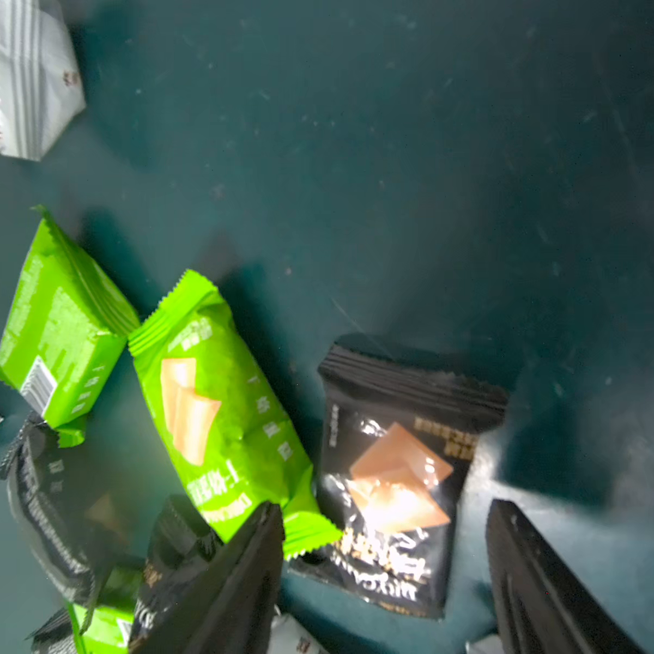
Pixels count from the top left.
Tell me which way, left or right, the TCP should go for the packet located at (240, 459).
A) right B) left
B
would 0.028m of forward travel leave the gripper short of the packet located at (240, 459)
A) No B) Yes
A
